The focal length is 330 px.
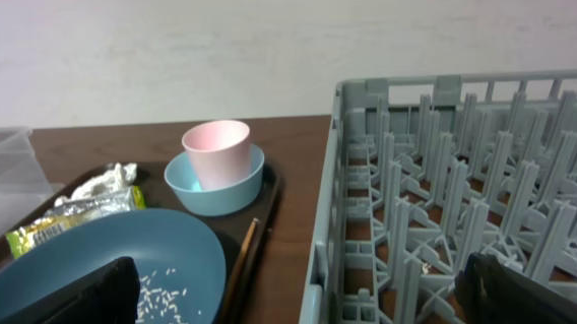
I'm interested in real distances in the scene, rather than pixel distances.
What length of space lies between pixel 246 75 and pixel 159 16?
17.3 cm

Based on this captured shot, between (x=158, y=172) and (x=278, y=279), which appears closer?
(x=278, y=279)

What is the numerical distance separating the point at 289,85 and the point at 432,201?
0.344 m

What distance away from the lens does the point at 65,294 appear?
0.071m

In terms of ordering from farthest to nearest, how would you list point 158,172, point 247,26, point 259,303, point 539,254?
point 247,26 → point 158,172 → point 259,303 → point 539,254

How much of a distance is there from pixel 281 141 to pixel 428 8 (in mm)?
310

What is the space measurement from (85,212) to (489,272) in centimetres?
38.2

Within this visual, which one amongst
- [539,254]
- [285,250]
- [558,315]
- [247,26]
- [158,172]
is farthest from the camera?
[247,26]

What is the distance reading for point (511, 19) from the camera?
0.504m

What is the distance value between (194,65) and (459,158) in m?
0.463

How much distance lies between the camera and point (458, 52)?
0.534 meters

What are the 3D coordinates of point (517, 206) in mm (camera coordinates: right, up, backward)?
(199, -39, -280)

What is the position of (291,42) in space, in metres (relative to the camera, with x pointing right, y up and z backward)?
(0.005, 0.203, -0.558)

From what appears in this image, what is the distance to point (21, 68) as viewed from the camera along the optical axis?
640mm

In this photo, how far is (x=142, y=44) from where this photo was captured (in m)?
0.588

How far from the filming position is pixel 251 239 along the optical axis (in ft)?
1.105

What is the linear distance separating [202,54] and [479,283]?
0.583 m

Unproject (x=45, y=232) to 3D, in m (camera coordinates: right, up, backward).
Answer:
(-0.246, -0.071, -0.334)

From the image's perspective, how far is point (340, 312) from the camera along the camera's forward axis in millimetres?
242

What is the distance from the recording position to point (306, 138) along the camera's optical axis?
1.756 feet

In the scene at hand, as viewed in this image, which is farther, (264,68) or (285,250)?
(264,68)

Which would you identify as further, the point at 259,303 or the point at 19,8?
the point at 19,8

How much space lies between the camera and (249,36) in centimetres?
56.1
